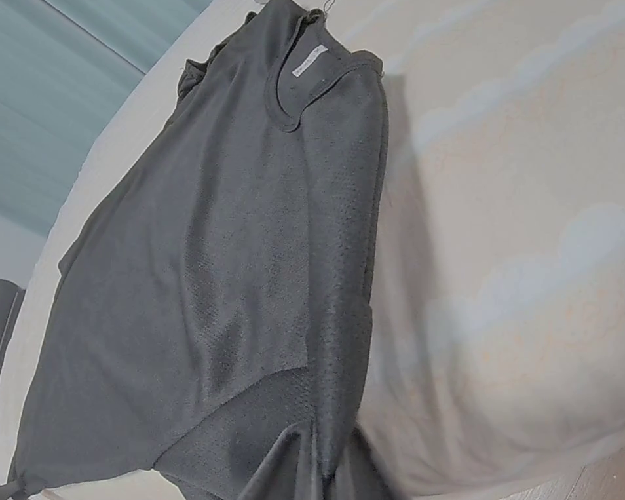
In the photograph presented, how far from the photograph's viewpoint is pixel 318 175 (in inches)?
5.57

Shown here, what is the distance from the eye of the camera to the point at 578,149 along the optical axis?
9.6cm

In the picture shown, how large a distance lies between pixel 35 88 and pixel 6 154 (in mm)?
572

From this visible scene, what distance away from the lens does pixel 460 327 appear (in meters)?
0.104

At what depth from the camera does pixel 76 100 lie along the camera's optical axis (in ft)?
5.142

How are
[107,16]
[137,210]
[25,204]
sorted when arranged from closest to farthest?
[137,210] → [107,16] → [25,204]

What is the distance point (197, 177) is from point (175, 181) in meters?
0.054

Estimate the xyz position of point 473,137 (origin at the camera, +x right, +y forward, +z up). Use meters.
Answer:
(0.066, 0.127, 0.046)

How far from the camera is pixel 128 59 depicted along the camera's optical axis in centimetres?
146.8

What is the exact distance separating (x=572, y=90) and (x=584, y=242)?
2.54 inches

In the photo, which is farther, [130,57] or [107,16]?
[130,57]

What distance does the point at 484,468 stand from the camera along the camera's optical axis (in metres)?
0.109

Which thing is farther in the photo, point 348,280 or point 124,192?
point 124,192

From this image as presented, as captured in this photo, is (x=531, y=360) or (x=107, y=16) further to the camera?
(x=107, y=16)

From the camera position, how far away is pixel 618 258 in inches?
3.14

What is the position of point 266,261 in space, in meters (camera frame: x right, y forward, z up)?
(-0.023, 0.168, -0.006)

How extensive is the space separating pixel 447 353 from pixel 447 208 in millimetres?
53

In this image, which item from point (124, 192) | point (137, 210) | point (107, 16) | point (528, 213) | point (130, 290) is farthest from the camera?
point (107, 16)

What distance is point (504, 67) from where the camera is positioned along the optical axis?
0.427 feet

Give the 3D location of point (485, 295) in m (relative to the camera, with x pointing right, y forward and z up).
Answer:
(0.056, 0.102, -0.015)

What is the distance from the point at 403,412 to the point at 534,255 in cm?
6.9

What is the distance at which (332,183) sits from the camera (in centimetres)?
13.2

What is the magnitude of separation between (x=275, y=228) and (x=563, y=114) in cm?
14.0
